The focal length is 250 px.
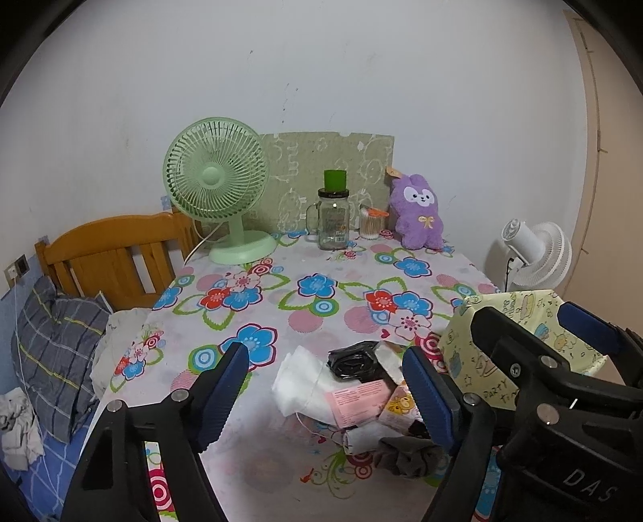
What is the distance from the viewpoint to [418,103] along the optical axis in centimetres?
52.9

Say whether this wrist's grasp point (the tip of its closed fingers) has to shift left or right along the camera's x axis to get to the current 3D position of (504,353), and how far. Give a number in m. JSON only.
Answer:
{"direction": "right", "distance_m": 0.066}

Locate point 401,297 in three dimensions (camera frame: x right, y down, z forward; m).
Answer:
(0.136, 0.030, 0.423)

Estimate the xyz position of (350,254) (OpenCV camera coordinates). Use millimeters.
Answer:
(61, -60, 567)

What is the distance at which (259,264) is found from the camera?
536 millimetres

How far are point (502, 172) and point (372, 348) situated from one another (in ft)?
2.695

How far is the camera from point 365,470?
18.3cm

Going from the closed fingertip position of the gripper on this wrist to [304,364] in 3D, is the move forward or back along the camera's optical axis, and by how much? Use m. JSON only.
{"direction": "forward", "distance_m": 0.115}

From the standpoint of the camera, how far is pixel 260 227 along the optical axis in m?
0.689

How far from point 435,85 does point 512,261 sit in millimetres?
611

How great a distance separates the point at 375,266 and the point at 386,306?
138mm

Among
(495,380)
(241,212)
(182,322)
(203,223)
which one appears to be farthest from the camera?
(203,223)

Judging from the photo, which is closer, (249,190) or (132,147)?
(249,190)

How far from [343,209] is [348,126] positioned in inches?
9.85

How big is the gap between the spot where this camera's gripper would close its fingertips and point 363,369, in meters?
0.132

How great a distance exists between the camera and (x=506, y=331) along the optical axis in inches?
3.06

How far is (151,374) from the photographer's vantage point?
0.873ft

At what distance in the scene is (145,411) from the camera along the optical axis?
0.062 m

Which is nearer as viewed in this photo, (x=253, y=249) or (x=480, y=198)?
(x=253, y=249)

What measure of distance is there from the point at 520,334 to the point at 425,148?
0.704 metres

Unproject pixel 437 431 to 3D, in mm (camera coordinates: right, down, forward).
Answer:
(40, 53, 69)

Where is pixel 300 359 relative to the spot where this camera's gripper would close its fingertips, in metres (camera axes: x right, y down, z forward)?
(-0.025, 0.047, 0.118)

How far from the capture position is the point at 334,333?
13.77 inches

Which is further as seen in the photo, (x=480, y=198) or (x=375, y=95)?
(x=480, y=198)

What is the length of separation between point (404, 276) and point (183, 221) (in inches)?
23.33

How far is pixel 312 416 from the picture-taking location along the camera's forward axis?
21.0 centimetres

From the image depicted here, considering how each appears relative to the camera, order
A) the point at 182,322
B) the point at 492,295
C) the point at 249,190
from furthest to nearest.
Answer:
the point at 249,190, the point at 182,322, the point at 492,295
